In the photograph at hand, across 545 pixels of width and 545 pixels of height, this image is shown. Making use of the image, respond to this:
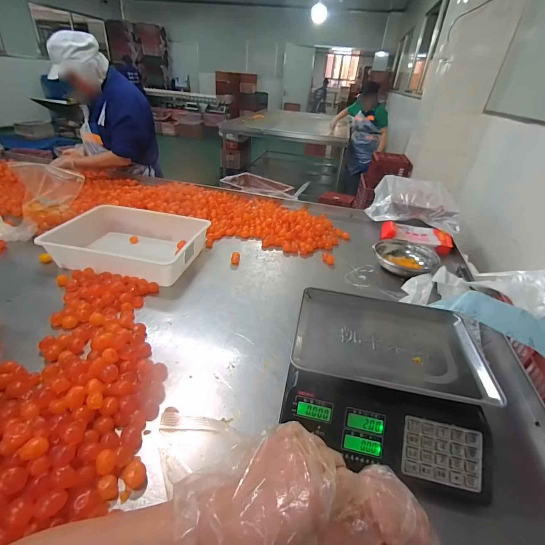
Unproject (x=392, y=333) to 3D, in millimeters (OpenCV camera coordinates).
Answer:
(241, 121, 612)

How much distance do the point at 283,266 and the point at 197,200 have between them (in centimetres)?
53.6

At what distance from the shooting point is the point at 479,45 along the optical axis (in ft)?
6.08

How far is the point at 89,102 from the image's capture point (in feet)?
5.00

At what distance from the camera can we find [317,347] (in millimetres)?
553

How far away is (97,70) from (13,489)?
1617 mm

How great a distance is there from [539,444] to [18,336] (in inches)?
46.67

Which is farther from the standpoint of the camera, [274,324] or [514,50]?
[514,50]

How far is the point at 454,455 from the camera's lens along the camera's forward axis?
1.557ft

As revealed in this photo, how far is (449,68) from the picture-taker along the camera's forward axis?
1.98 meters

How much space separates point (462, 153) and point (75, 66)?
2.31 meters

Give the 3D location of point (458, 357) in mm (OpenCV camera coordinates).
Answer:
(339, 156, 557)

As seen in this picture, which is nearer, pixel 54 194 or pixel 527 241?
pixel 54 194

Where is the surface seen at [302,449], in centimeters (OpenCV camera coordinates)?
(2.4, 14.2, 24.5)

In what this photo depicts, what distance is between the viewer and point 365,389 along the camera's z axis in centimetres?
50.4

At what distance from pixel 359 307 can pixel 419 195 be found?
3.381 ft

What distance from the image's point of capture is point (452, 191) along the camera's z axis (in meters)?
2.20

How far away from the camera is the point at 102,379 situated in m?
0.58

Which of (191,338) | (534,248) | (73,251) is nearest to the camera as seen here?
(191,338)

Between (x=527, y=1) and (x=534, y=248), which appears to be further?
(x=527, y=1)

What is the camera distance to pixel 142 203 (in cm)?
121.2

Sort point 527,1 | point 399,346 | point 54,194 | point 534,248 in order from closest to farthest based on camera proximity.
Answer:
point 399,346 → point 54,194 → point 534,248 → point 527,1

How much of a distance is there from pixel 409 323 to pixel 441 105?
2.09 m
